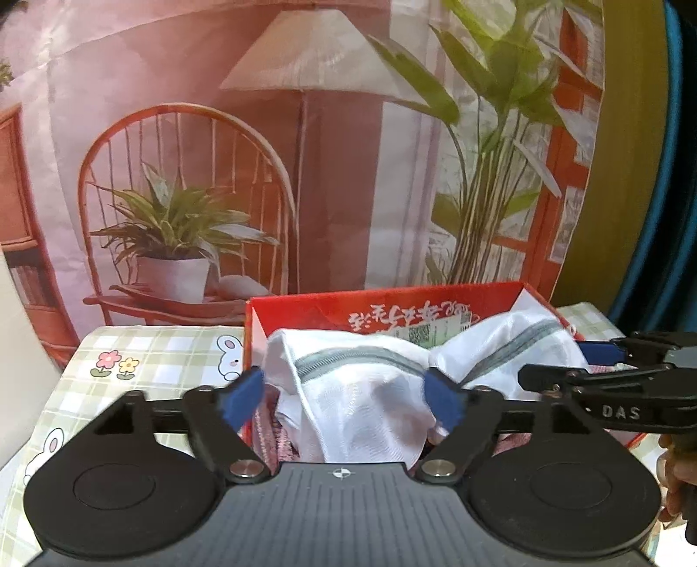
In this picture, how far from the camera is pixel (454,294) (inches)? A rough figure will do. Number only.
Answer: 13
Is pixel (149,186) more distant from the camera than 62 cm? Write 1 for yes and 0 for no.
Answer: 0
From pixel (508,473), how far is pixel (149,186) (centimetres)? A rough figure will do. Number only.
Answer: 55
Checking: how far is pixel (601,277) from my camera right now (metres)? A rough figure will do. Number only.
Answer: 0.57
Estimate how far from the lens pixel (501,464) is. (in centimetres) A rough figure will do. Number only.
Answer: 6
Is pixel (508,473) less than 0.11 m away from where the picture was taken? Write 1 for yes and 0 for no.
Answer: 1
